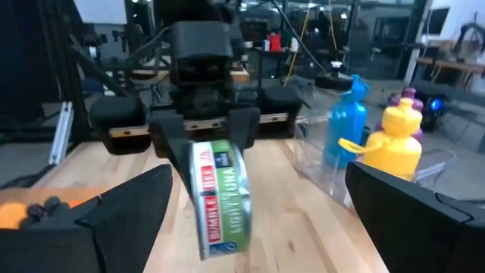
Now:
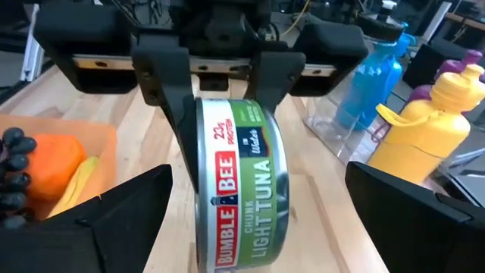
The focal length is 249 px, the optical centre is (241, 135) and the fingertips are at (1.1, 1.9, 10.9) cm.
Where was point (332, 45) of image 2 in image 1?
[273, 100]
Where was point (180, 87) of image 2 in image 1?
[179, 139]
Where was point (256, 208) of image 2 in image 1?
[228, 196]
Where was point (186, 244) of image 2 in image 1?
out of view
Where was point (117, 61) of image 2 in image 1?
[137, 130]
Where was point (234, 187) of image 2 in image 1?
[213, 185]
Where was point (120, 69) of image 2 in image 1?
[140, 134]
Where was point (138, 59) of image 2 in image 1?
[152, 125]
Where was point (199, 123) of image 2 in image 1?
[191, 157]
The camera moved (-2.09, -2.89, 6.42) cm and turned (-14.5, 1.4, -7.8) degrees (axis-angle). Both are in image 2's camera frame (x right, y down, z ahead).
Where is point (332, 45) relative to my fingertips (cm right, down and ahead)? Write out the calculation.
Same point in image 1: (273, 100)
Lens distortion: small
With the camera's turn undone = (273, 100) rotated by (14.5, -1.4, 7.8) degrees = (278, 37)
Disparity in x = 278 - 332 = -54 px
Pixels from centre = 278 - 241 = 37 px
Depth = (focal length · move right - pixels from centre · move ahead) / disparity = (249 · (-2.09) - 37 · 6.42) / (-54) = (-520.41 - 237.54) / (-54) = -757.95 / (-54) = 14.0 cm
Right of the camera = (x - centre x) · depth / focal length = (332 - 241) · 14.0 / 249 = 5.1 cm
Down from the camera = (y - centre y) · depth / focal length = (45 - 135) · 14.0 / 249 = -5.1 cm
Offset = (right, down, depth) - fingertips = (5.1, -5.1, 14.0) - (1.1, 1.9, 10.9) = (4.0, -7.0, 3.1) cm
Would closing now pinch that exact spot? no
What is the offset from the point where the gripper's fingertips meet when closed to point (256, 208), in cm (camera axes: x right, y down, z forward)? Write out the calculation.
Same point in image 1: (228, 196)
Lens distortion: small
With the camera's turn undone = (228, 196) rotated by (14.5, -1.4, 7.8) degrees = (219, 129)
Disparity in y = 129 - 208 = -79 px
Pixels from centre = 129 - 135 = -6 px
Depth = (focal length · move down - pixels from centre · move ahead) / disparity = (249 · (-2.89) - (-6) · 6.42) / (-79) = (-719.61 - (-38.52)) / (-79) = -681.09 / (-79) = 8.6 cm
Right of the camera = (x - centre x) · depth / focal length = (256 - 241) · 8.6 / 249 = 0.5 cm
Down from the camera = (y - centre y) · depth / focal length = (208 - 135) · 8.6 / 249 = 2.5 cm
Offset = (right, down, depth) - fingertips = (0.5, 2.5, 8.6) - (1.1, 1.9, 10.9) = (-0.6, 0.6, -2.3) cm
Would closing now pinch that exact spot? yes
